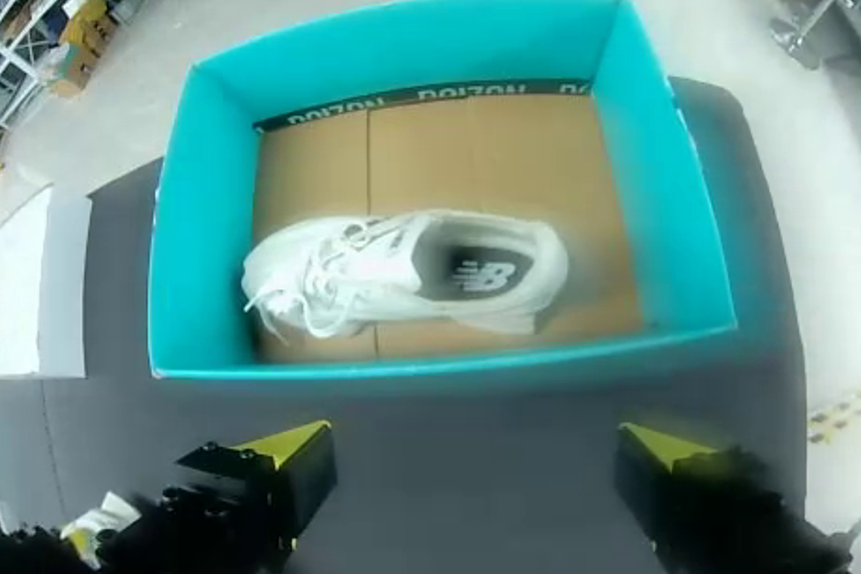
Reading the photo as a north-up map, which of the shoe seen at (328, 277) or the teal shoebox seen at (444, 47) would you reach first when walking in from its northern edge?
the teal shoebox
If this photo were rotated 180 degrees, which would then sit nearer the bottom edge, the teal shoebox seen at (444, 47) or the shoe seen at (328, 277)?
the teal shoebox
